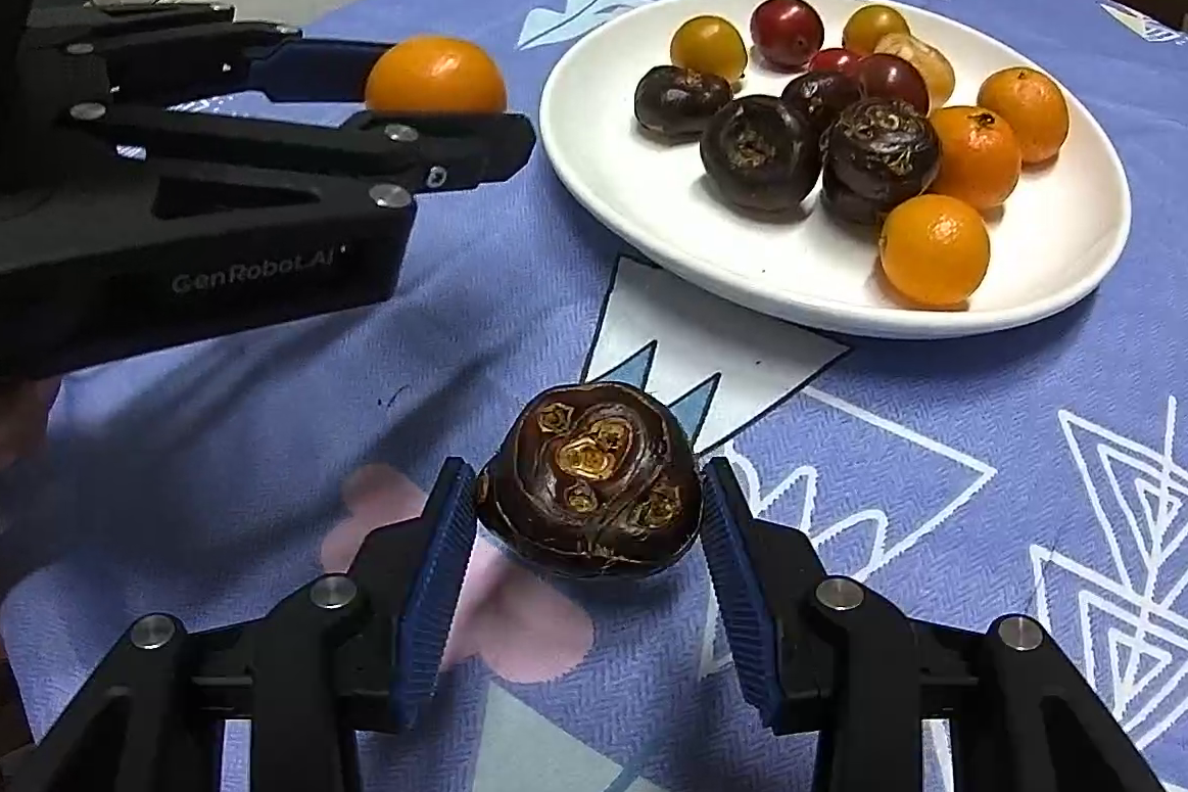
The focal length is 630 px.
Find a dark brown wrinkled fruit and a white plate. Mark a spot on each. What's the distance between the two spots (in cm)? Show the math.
Dark brown wrinkled fruit: at (587, 487), depth: about 11.0 cm
White plate: at (1058, 234), depth: about 19.3 cm
Gap in the image plane: about 19.3 cm
Depth gap = 19.3 - 11.0 = 8.3 cm
Distance = sqrt(gap in the image plane^2 + depth gap^2) = sqrt(19.3^2 + 8.3^2) = 21.0 cm
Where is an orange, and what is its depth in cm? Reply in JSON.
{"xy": [934, 239], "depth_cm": 17.1}
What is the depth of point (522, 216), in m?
0.251
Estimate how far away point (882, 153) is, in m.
0.183
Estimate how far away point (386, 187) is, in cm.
9.5
